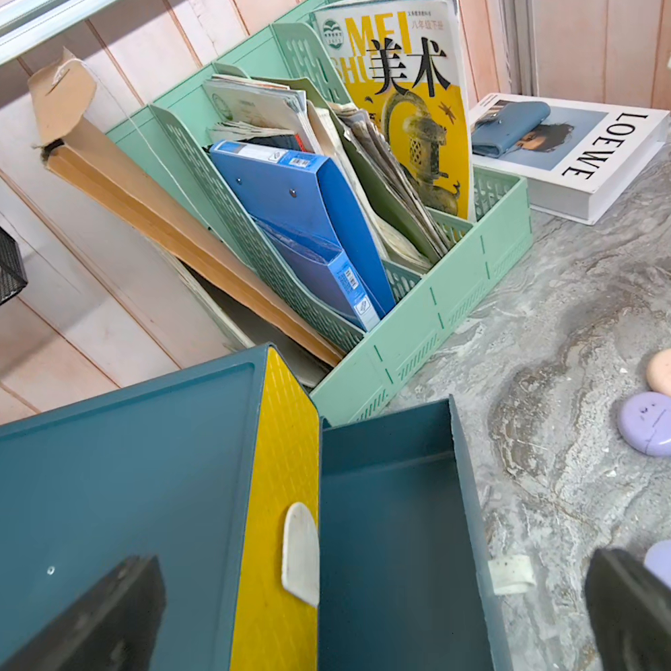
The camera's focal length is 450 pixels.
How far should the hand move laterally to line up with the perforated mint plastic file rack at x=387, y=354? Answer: right 1.3 cm
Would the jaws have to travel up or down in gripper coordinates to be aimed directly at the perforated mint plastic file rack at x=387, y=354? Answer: down
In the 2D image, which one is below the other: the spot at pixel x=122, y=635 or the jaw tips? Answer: the spot at pixel x=122, y=635
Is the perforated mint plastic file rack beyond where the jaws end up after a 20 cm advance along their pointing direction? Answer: yes
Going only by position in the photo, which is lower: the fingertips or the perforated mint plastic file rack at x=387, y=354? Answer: the fingertips
